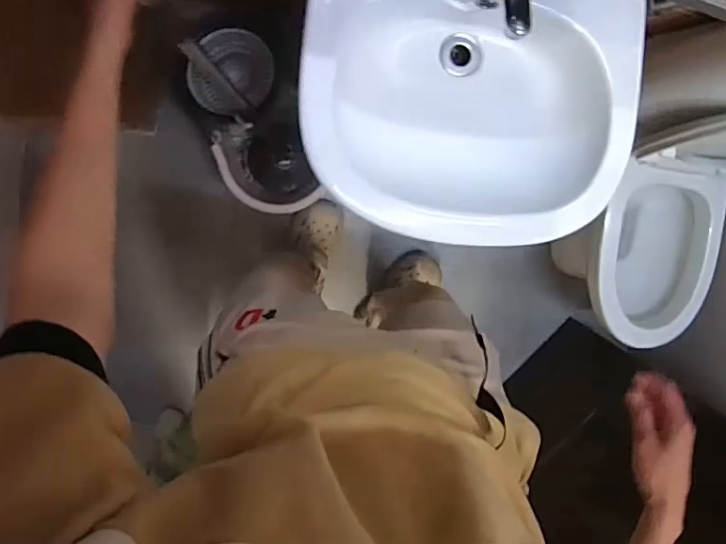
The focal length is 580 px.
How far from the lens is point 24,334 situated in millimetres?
296

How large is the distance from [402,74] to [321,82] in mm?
171

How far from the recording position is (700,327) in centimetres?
111.9

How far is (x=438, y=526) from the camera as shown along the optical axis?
0.339 meters

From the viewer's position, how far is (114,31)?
1.422 ft

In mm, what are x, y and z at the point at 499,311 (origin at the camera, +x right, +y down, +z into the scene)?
(365, 111, 1534)

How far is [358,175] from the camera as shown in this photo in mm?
679

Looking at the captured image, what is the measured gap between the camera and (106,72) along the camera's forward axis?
0.433 metres

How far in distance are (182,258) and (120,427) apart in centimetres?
106.4

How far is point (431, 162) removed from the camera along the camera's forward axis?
2.353 ft

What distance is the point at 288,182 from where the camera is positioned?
1.311 m

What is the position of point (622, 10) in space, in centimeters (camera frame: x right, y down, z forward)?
(34.3, -32.7, 64.2)

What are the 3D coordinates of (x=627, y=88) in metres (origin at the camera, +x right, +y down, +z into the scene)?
(0.340, -0.222, 0.655)

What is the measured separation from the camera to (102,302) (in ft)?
1.223
